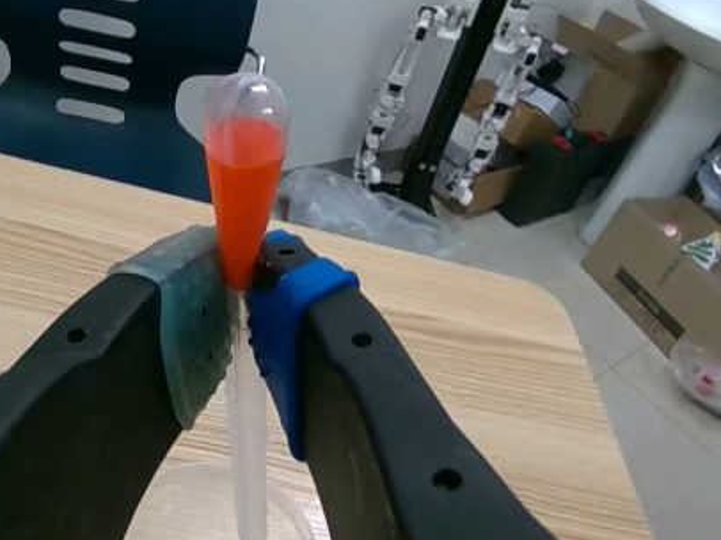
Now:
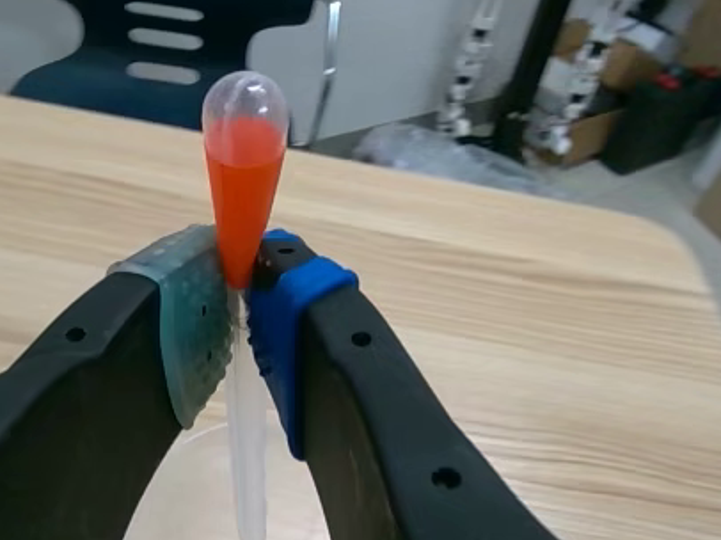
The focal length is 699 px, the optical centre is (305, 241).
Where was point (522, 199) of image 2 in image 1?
[427, 262]
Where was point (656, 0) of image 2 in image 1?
[553, 68]
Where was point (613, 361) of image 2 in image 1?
[498, 409]
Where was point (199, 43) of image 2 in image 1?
[128, 85]
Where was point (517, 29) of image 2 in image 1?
[428, 86]
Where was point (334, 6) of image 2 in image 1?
[260, 60]
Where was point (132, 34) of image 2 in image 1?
[64, 71]
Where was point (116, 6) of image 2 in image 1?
[48, 43]
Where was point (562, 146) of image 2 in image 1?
[466, 197]
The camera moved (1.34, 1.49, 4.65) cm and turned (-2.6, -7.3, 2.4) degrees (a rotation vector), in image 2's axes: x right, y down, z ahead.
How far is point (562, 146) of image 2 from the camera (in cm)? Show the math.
In image 1: (466, 197)
Lens distortion: small
Corrected for the turn = (466, 197) rotated by (2.6, 7.3, -2.4) degrees = (561, 154)
Disparity in y = 154 − 146 = 8 px, too small to triangulate
Depth ≈ 169.3 cm
